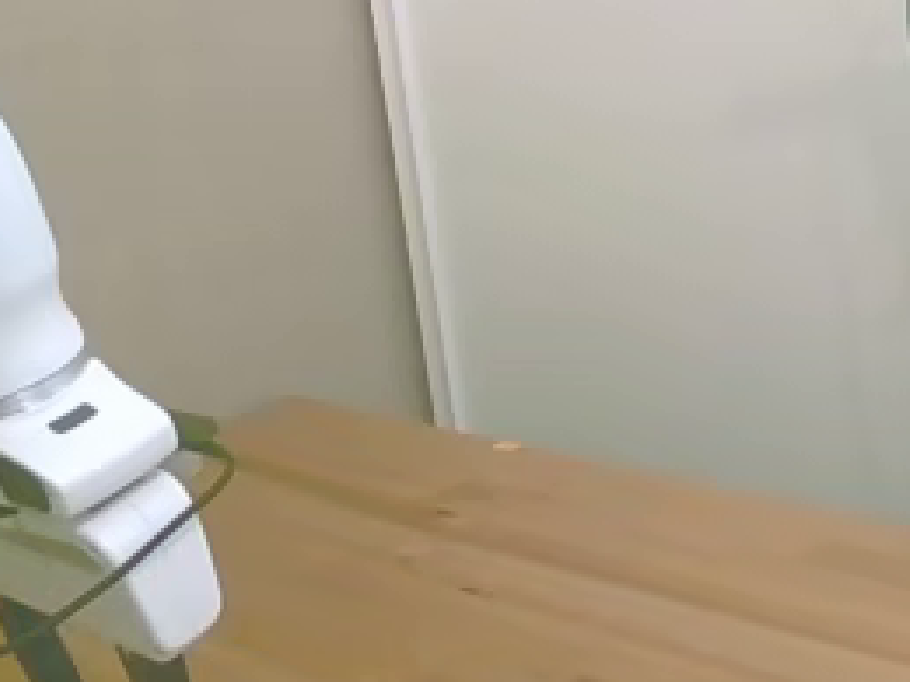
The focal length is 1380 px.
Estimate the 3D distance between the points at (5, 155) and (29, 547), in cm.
18.8
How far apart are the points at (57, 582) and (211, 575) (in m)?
0.081
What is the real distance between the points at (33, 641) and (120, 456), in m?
0.180
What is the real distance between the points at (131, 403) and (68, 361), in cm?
3.4
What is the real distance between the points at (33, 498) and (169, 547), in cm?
6.1
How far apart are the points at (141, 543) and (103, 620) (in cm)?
6.2
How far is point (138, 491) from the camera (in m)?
0.600
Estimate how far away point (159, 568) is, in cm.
59.4
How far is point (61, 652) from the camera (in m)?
0.720
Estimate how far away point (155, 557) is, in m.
0.593
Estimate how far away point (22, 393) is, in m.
0.600
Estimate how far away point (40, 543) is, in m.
0.641
